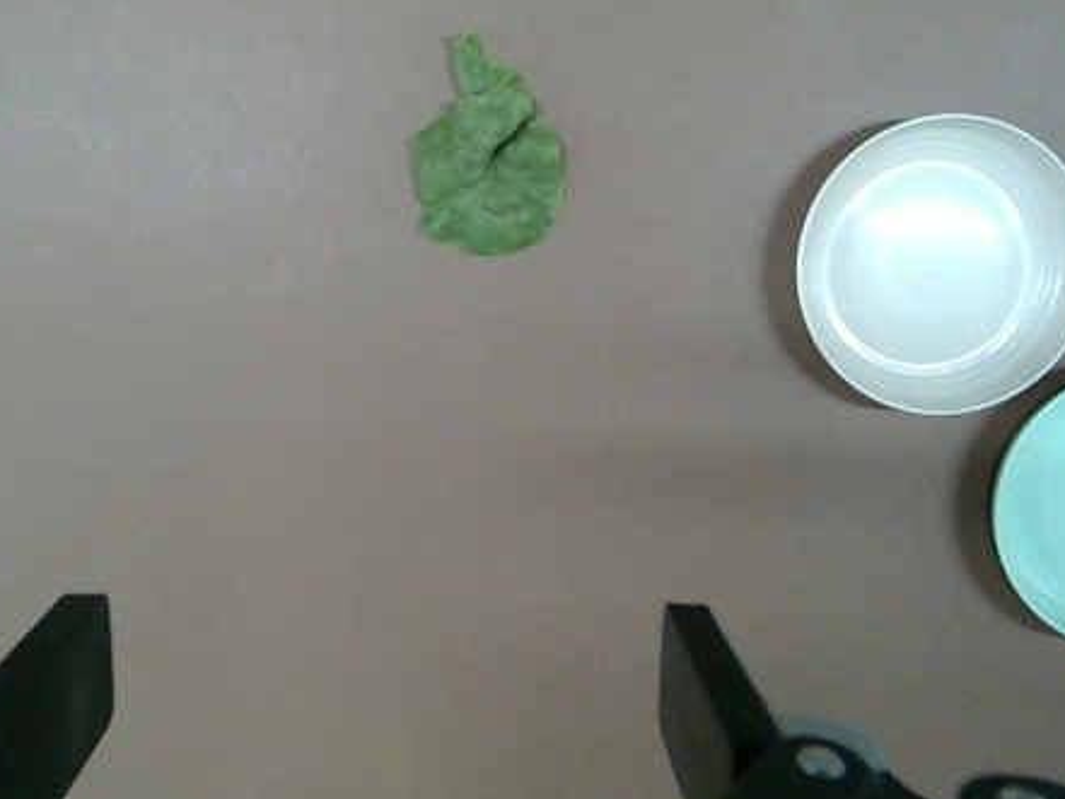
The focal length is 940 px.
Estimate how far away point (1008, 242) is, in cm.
62.6
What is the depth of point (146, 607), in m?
0.654
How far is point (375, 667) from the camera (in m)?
0.659
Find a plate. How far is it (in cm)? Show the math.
Position in the image: (947, 237)
Edges: (946, 114), (946, 413)
Span in pixels = 413 - 114 = 299 px
Real span ≈ 19.9 cm
Depth = focal length · real span / span in pixels = 940 · 19.9 / 299 = 62.6 cm
